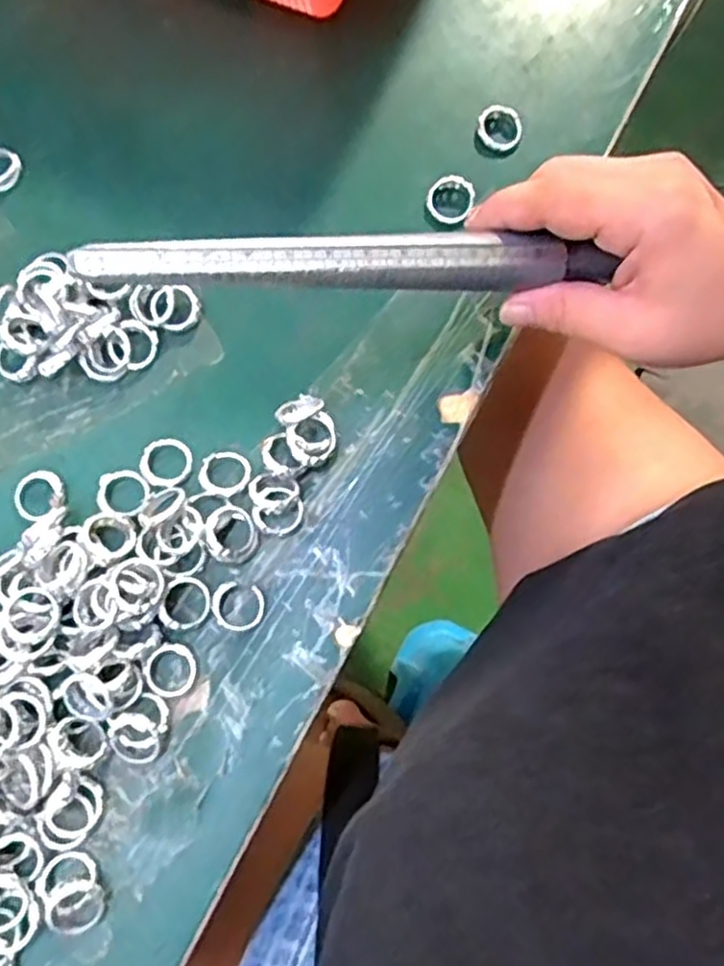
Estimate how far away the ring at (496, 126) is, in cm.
35.5
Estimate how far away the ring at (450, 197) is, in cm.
34.9
